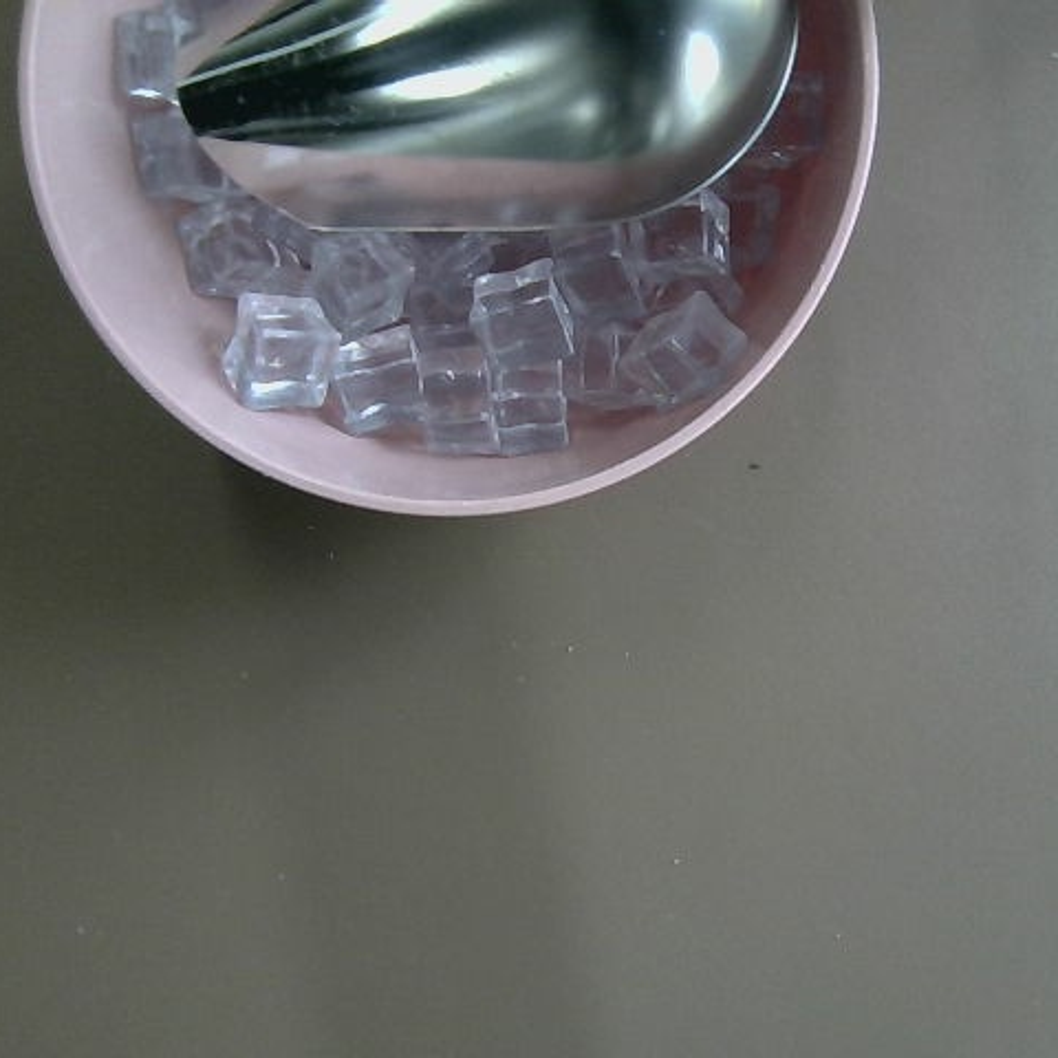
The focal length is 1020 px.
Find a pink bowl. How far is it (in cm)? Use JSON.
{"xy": [115, 247], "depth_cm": 25.1}
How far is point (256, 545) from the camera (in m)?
0.336
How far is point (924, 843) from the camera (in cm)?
33.9
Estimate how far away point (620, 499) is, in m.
0.335
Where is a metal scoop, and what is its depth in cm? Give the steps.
Location: (351, 111)
Edges: (186, 114), (768, 114)
Span in the image = 768 - 186 = 582 px
Physical span ~ 14.0 cm
Depth = focal length * physical span / span in the image = 1020 * 14.0 / 582 = 24.5 cm
